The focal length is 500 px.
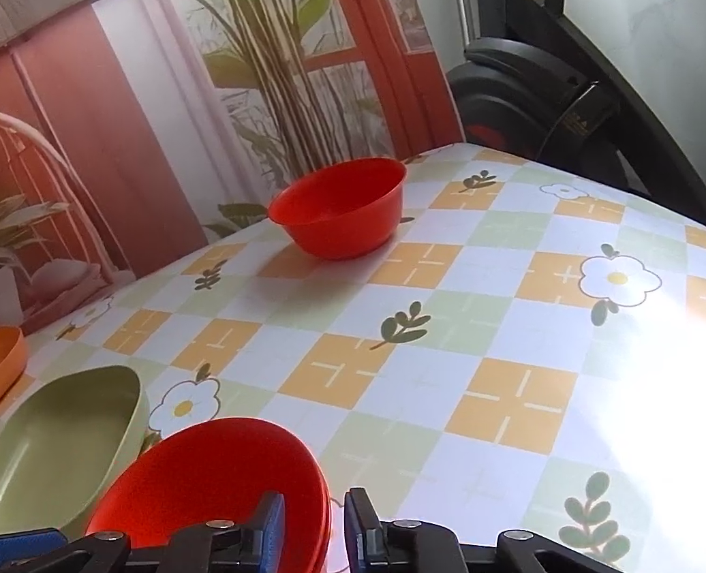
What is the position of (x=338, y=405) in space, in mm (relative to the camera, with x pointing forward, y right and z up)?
(287, -8, -68)

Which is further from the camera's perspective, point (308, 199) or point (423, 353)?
point (308, 199)

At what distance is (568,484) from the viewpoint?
20.4 cm

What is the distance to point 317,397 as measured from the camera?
0.976 feet

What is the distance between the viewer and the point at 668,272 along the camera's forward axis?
303mm

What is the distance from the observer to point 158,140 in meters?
0.607

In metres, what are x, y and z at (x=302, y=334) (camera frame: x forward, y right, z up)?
(0.354, -0.035, -0.034)

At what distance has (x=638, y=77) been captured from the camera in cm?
78.5

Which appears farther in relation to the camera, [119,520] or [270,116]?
[270,116]

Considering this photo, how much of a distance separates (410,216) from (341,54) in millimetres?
318

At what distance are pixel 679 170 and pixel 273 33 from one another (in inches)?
20.61

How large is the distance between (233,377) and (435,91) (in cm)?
53.2

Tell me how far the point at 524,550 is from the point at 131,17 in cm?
65.4

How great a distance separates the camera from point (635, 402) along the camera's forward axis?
22.9cm

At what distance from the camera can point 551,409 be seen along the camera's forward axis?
242 millimetres

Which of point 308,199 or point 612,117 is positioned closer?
point 308,199

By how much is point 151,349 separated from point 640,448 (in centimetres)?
36.4

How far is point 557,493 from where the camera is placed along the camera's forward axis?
0.663ft

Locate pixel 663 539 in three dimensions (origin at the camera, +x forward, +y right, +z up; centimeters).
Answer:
(16.6, 13.5, -9.8)

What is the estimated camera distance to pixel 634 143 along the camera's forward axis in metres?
0.567

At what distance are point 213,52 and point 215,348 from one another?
415mm

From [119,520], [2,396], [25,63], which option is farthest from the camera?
[25,63]

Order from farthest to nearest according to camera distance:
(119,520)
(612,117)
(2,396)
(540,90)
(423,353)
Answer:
(540,90) → (612,117) → (2,396) → (423,353) → (119,520)
